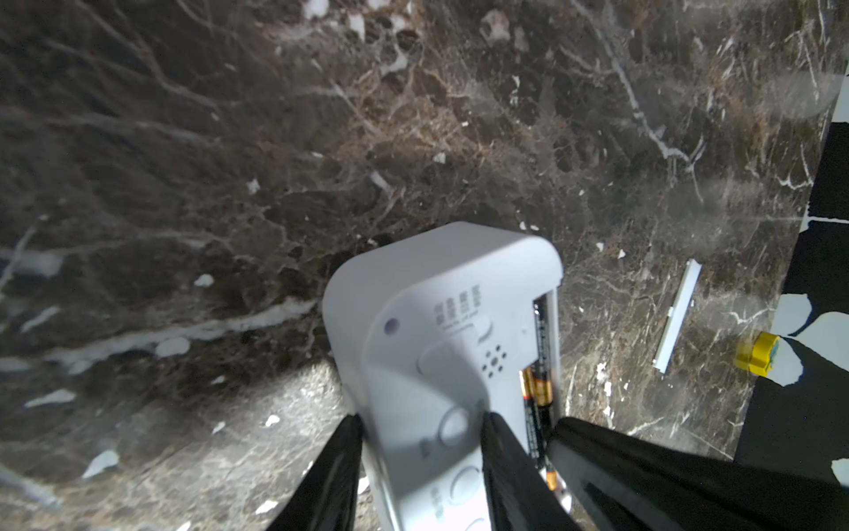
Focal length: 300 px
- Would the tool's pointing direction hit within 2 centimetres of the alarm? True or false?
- false
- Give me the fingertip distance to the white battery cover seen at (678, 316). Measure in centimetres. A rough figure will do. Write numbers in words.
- twenty-nine centimetres
